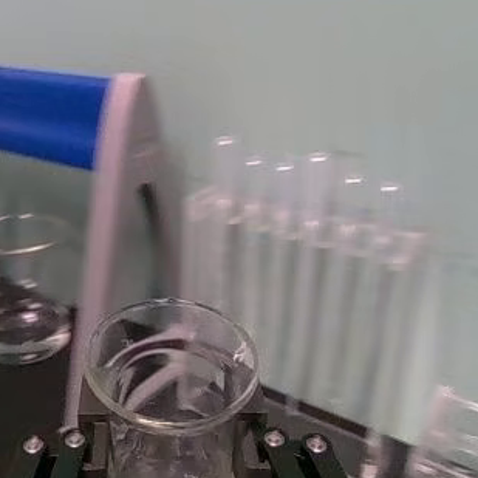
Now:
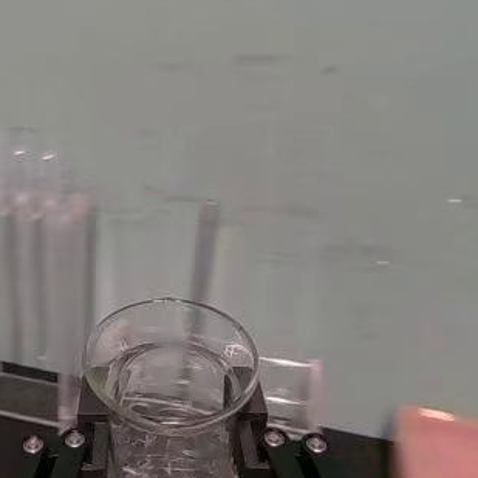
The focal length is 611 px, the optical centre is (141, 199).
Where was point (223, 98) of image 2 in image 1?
out of view
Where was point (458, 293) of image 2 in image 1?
out of view
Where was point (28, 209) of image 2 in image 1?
[351, 242]
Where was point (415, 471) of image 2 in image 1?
out of view
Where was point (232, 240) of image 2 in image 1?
out of view
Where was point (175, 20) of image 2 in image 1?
out of view
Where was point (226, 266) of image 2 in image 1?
out of view
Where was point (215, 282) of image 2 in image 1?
out of view
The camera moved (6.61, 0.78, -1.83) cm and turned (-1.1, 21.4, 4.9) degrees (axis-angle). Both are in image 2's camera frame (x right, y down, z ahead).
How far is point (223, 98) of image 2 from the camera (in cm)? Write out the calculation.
In image 1: out of view, so can't triangulate
Depth ≈ 42.1 cm
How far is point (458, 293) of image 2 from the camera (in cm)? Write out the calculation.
In image 1: out of view, so can't triangulate
Depth ≈ 42.0 cm
